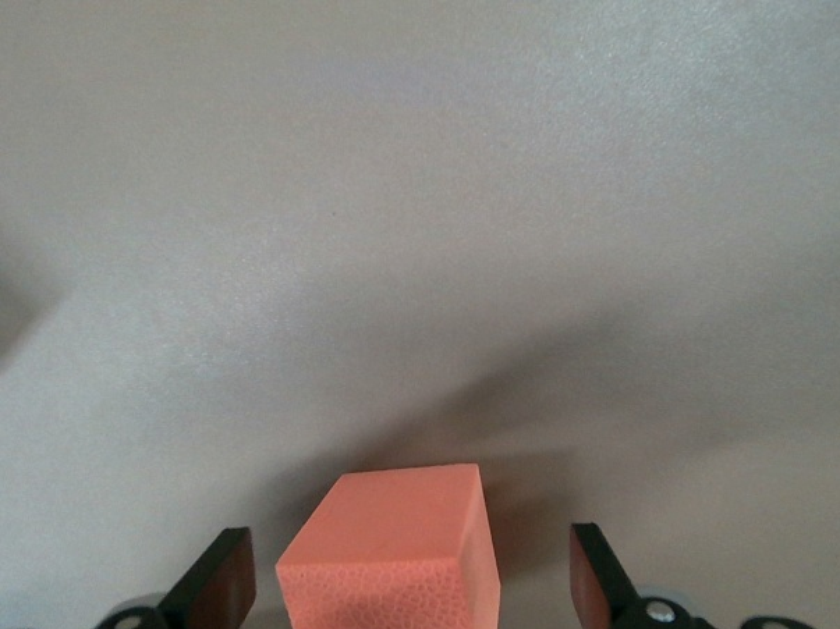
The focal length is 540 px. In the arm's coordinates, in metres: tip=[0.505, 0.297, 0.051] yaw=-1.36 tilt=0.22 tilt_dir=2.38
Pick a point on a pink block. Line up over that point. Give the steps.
Pink block: pixel (387, 576)
Going straight down, the gripper lands at: (446, 450)
Gap right in the picture: about -0.007 m
Gap up in the picture: about -0.013 m
Picture right, in the arm's axes = (cos(yaw), sin(yaw)) = (cos(-1.36), sin(-1.36)) = (0.209, -0.978)
Picture up, in the arm's axes = (-sin(yaw), cos(yaw)) = (0.978, 0.209)
Move = gap right * picture right + gap up * picture up = -0.007 * (0.209, -0.978) + (-0.013) * (0.978, 0.209) = (-0.014, 0.004) m
New position = tip + move = (0.505, 0.297) + (-0.014, 0.004) = (0.491, 0.301) m
Distance to move = sqrt((-0.014)^2 + 0.004^2) = 0.015 m
Lined up before the move (within 0.02 m)? 0.015 < 0.02, so yes
